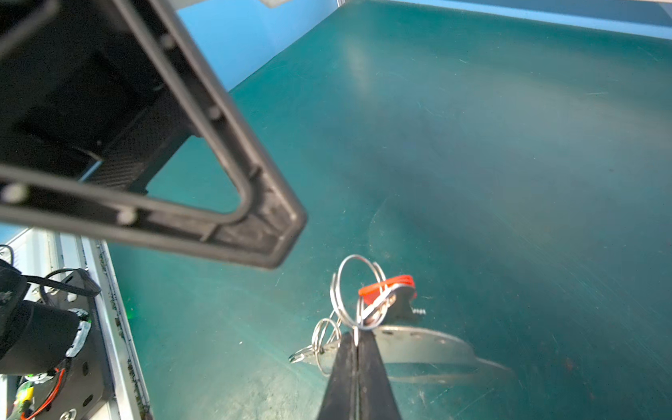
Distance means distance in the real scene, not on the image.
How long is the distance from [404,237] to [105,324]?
37.8cm

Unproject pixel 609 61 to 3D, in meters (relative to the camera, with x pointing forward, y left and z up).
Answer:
(0.327, -0.372, 0.188)

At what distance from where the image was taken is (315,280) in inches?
12.00

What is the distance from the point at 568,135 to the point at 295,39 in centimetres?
58.9

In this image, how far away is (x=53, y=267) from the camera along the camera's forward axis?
44.7cm

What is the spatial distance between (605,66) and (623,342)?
33.5cm

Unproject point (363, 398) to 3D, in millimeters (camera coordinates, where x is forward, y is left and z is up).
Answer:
(70, -7, -43)

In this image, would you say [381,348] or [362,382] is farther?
[381,348]

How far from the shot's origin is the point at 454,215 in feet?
0.956

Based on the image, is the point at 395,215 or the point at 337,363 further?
the point at 395,215

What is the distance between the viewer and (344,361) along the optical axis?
80mm

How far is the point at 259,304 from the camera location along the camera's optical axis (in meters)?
0.313

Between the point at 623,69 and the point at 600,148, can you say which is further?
the point at 623,69

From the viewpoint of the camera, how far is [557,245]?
0.804 ft

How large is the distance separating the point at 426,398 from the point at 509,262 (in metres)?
0.135

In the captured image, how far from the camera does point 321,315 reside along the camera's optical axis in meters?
0.285

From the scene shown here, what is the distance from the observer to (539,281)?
0.237 meters
